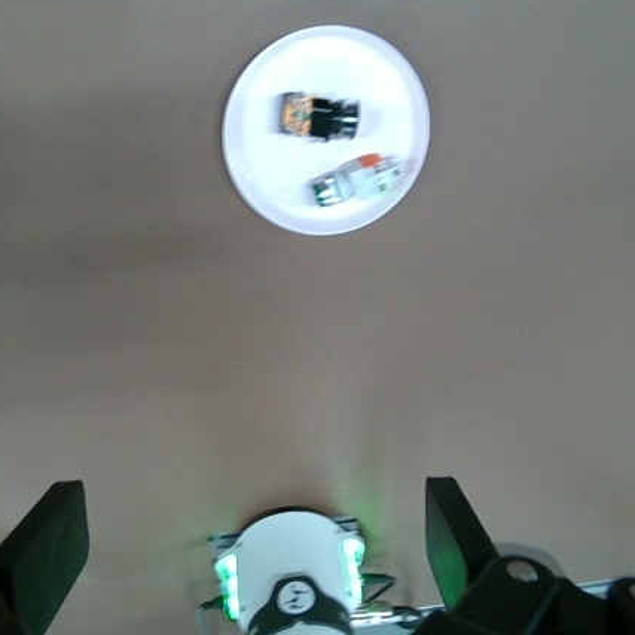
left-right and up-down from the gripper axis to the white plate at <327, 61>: right 4.4 cm; up 20.9 cm
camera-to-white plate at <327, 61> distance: 49.6 cm
